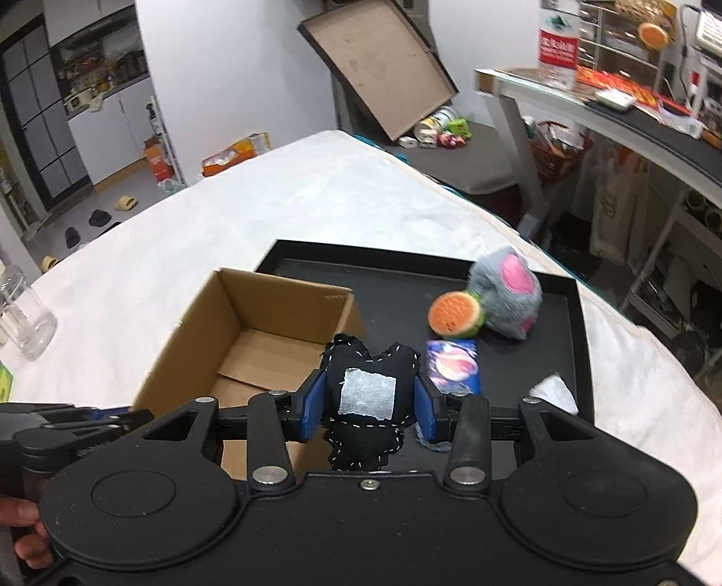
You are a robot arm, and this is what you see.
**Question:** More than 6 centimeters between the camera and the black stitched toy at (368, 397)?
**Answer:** Yes

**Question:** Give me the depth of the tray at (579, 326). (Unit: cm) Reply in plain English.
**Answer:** I'd estimate 34.3 centimeters.

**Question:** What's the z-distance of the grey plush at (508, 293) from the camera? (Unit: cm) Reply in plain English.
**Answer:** 32.4 centimeters from the camera.

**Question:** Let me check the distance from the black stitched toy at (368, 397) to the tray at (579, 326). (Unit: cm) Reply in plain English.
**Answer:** The distance is about 33.2 centimeters.

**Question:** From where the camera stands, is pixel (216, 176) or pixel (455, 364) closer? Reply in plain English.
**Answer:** It looks like pixel (455, 364) is nearer.

